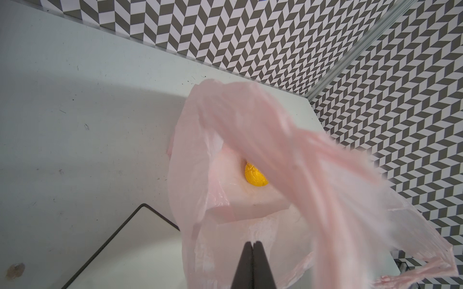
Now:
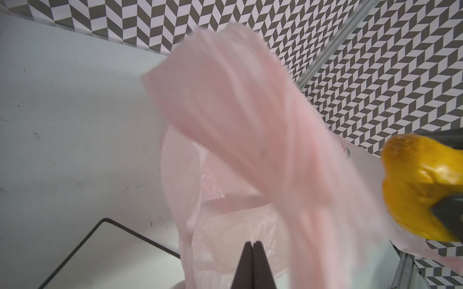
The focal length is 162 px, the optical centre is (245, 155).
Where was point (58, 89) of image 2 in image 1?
[103, 86]
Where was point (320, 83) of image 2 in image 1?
[330, 95]
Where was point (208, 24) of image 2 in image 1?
[233, 34]
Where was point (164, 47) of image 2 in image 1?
[190, 52]
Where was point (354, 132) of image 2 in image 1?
[361, 145]
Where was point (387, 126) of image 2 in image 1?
[393, 141]
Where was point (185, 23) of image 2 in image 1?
[212, 33]
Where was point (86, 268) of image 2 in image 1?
[125, 246]
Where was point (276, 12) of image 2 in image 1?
[296, 27]
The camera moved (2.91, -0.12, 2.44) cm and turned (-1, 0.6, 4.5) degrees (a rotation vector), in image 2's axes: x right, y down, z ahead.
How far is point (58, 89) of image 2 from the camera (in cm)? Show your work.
In image 1: (103, 86)
Lens distortion: small
Without the rotation = (103, 86) rotated by (1, -0.6, -4.5) degrees = (94, 94)
Disparity in x = 94 - 58 = 36 px
Pixels from centre = 94 - 245 = -151 px
Depth = (focal length · move right - pixels from centre · move ahead) / disparity = (162 · 2.91 - (-151) · 2.44) / 36 = (471.42 - (-368.44)) / 36 = 839.86 / 36 = 23.3 cm
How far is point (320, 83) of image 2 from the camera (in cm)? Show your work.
In image 1: (330, 95)
Lens distortion: small
Without the rotation = (330, 95) rotated by (1, -0.6, -4.5) degrees = (323, 86)
Disparity in x = 323 - 320 = 3 px, too small to triangulate
Depth by eye ≈ 68.8 cm
